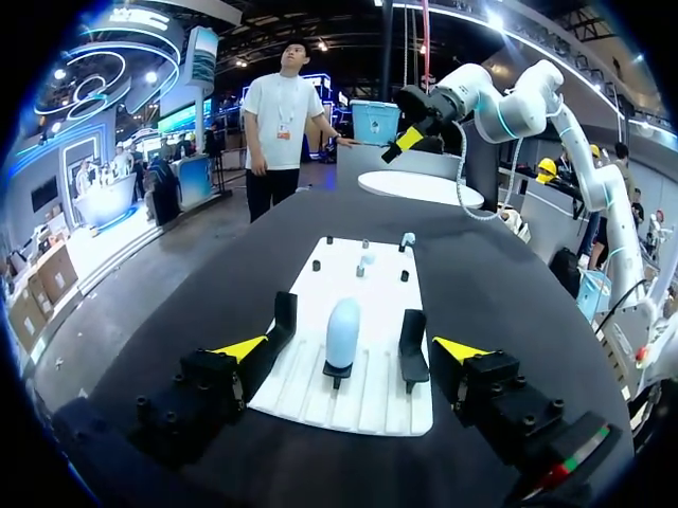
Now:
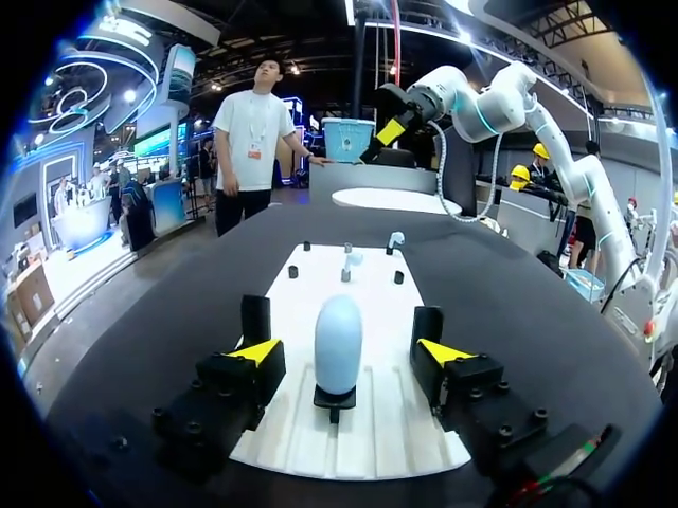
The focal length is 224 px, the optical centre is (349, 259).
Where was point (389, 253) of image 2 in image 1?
[401, 250]
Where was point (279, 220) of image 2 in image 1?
[305, 210]
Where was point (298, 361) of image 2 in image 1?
[315, 341]
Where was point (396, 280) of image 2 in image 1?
[402, 279]
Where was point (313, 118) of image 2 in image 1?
[341, 93]
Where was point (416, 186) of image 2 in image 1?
[442, 172]
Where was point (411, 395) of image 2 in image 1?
[394, 373]
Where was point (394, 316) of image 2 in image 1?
[394, 311]
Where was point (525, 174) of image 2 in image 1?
[552, 167]
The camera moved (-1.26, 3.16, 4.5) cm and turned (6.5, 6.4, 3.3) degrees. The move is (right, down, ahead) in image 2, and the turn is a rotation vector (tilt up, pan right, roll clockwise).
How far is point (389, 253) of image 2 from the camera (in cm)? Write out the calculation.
In image 1: (401, 250)
Lens distortion: small
Corrected for the turn = (401, 250) rotated by (-6.5, -6.4, -3.3) degrees = (375, 273)
Parallax in y = 273 − 253 = 20 px
Pixels from centre = 273 − 259 = 14 px
Depth = (focal length × move down − pixels from centre × move ahead) / parallax = (224 × 3.16 − 14 × 4.5) / 20 = (707.84 − 63) / 20 = 644.84 / 20 = 32.2 cm
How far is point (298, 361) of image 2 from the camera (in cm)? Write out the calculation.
In image 1: (315, 341)
Lens distortion: too large to triangulate
Depth ≈ 13.7 cm
